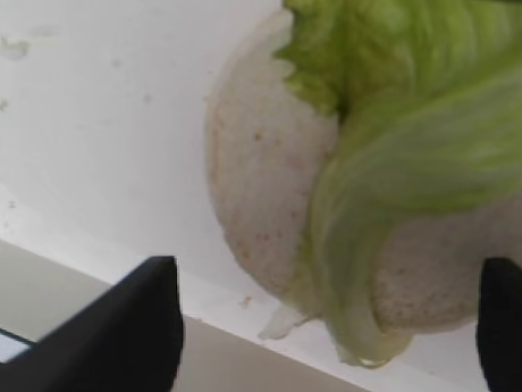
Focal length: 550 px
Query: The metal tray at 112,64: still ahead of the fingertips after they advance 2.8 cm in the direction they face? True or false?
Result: true
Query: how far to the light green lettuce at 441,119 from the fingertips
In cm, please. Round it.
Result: approximately 5 cm
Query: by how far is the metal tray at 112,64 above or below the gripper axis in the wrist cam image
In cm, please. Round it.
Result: 4 cm up
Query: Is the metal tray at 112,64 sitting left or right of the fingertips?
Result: left
